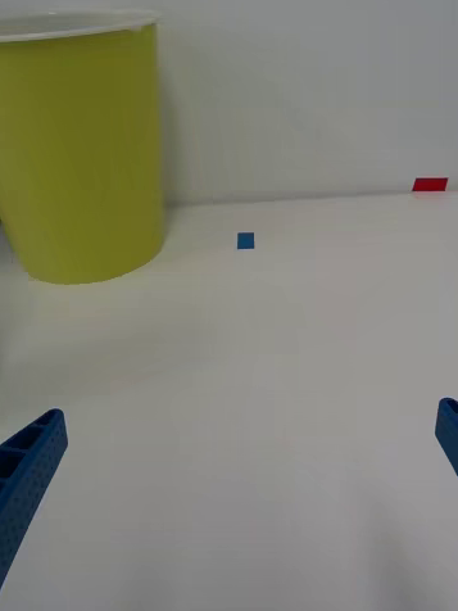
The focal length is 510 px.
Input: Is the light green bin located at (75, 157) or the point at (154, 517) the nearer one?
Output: the point at (154, 517)
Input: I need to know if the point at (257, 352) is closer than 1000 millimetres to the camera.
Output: yes
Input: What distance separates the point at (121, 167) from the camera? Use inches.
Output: 17.8 inches
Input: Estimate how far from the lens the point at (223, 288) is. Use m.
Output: 0.489 metres
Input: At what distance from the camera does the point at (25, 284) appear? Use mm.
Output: 517 millimetres
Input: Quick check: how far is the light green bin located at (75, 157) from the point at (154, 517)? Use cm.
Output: 29.2 centimetres
